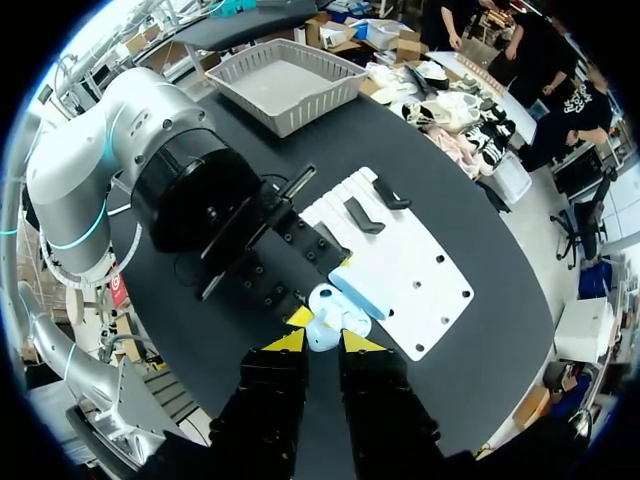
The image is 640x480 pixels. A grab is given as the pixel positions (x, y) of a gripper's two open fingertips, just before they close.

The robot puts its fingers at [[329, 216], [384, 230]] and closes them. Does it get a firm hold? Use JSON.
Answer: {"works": false, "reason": "slips"}

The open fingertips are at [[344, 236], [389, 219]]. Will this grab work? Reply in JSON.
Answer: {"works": true}

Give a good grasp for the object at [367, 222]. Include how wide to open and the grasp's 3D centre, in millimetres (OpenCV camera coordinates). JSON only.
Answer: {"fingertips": [[350, 229], [369, 212]], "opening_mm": 42, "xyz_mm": [54, -46, 313]}

